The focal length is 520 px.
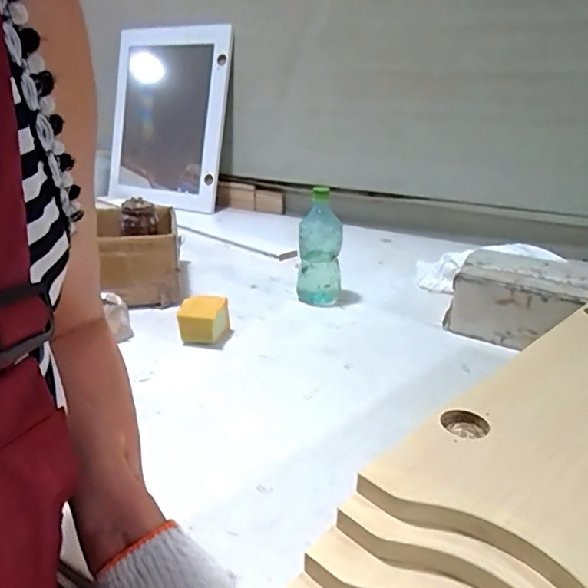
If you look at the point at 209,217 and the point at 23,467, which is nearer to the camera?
the point at 23,467

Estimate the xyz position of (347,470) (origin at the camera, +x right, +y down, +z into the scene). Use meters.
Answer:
(0.055, 0.182, 0.534)

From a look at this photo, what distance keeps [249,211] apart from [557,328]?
118.1 centimetres

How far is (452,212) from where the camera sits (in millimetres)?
1398

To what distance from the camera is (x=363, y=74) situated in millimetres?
1573

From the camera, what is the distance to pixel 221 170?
65.93 inches

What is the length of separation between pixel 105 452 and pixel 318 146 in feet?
4.94

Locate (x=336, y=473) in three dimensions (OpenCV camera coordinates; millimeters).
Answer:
(44, 184, 530)

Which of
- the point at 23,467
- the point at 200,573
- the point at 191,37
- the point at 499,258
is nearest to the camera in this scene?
the point at 23,467

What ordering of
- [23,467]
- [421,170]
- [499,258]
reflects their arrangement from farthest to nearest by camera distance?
[421,170] → [499,258] → [23,467]

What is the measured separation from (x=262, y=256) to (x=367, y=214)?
55.4 cm

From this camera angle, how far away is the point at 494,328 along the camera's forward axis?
2.591ft

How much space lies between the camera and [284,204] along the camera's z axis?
1605 millimetres

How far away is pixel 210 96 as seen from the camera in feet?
5.26

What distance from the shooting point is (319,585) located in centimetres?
30.4

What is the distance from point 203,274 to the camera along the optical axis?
3.552 ft

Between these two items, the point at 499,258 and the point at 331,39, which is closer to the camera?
the point at 499,258

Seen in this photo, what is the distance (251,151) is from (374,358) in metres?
1.26

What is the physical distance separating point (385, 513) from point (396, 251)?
106.6cm

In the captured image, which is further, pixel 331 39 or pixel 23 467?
pixel 331 39

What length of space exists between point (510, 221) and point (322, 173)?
63.4 centimetres

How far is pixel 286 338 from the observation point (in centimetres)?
81.6

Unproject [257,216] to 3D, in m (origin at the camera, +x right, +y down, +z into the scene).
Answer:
(-0.115, -0.244, 1.634)
